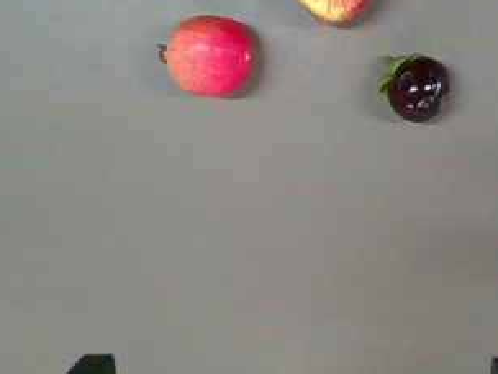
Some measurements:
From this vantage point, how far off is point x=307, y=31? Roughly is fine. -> 62 cm
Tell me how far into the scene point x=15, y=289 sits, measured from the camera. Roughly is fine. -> 74 cm
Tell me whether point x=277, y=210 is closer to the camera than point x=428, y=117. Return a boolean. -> false
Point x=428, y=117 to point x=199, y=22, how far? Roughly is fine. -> 23 cm
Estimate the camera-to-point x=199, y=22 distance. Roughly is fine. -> 58 cm
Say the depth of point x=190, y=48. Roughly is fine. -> 58 cm
